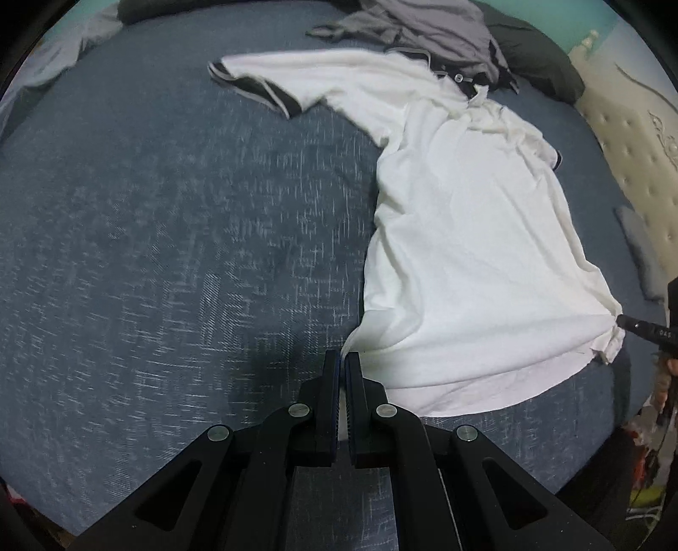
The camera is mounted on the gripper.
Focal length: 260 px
Given 3 in, is the blue bed cover near (x=169, y=237) nearer the camera than that?
A) Yes B) No

B

what is distance between the spot at (x=231, y=264) and the blue bed cover near (x=169, y=237)
A) 2 in B) 4 in

A

Which is farther away in this picture, the spot at (x=275, y=82) or the spot at (x=231, y=264)?
A) the spot at (x=275, y=82) B) the spot at (x=231, y=264)

A

The spot at (x=318, y=265) and the spot at (x=158, y=123): distance?
A) 18 in B) 36 in C) 4 in D) 9 in

D

In this picture, how far from the camera is the spot at (x=318, y=265)?
A) 7 in B) 12 in C) 4 in D) 21 in

A

